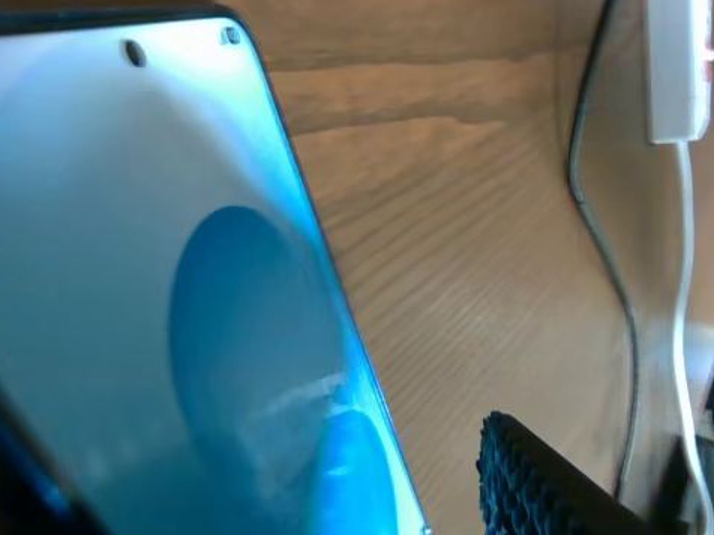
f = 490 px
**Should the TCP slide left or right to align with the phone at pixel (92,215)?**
left

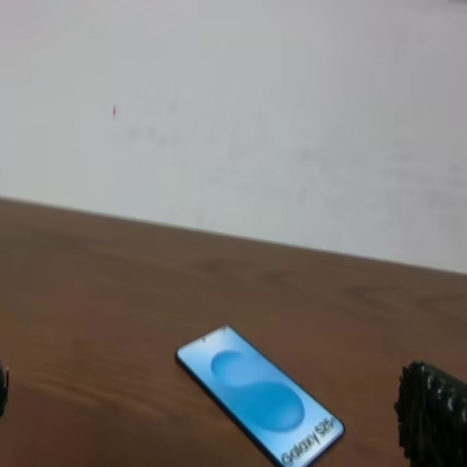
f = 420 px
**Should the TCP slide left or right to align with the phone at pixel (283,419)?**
right

